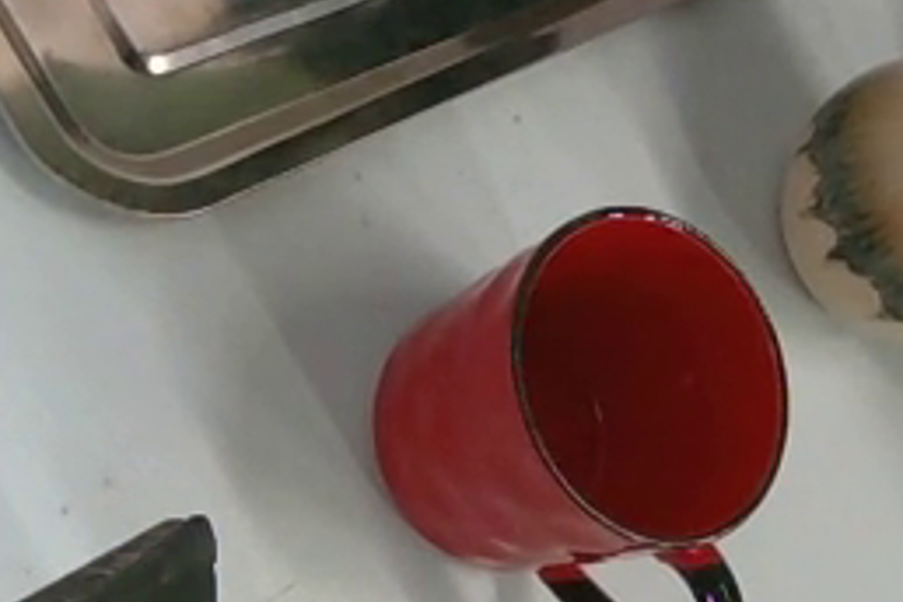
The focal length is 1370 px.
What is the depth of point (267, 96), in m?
0.393
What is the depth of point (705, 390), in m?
0.391
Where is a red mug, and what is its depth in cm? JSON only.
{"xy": [589, 411], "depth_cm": 42.6}
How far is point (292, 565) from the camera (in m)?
0.369
